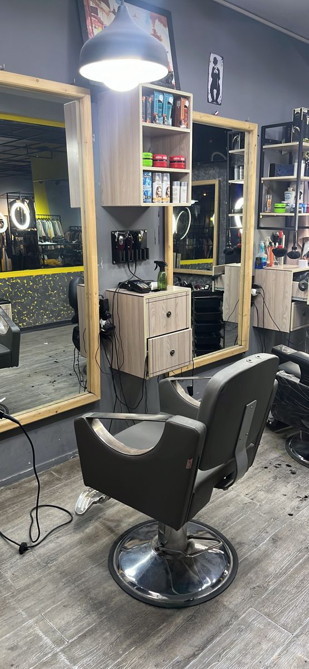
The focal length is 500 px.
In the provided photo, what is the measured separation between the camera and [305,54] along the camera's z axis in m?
4.32

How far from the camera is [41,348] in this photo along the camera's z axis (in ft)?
9.50

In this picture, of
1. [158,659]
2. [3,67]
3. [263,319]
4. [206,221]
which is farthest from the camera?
[263,319]

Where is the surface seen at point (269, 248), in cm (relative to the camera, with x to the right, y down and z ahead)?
(99, -73, 427)

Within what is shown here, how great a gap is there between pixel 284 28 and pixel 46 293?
3.00 m

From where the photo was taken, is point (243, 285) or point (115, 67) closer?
point (115, 67)

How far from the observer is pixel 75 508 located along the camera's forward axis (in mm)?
2527

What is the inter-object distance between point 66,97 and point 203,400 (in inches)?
74.8

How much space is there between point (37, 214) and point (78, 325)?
2.30 ft

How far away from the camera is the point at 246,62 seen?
3.75m

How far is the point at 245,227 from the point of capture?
159 inches

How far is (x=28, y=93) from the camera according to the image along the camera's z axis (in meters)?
2.55

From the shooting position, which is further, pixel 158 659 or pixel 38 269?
pixel 38 269

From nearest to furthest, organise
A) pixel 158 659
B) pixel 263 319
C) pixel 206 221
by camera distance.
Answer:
pixel 158 659
pixel 206 221
pixel 263 319

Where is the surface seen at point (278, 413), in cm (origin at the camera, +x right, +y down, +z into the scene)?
(81, 52, 325)

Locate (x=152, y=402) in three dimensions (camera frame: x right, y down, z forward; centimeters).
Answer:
(-1, 49, 354)

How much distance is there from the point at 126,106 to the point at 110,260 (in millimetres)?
879

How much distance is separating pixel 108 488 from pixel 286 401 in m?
1.55

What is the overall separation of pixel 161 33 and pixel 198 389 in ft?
8.11

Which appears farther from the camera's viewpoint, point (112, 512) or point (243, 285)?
point (243, 285)

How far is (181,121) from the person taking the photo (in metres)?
2.94

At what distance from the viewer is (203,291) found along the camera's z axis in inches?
149

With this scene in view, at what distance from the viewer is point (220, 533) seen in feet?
7.95
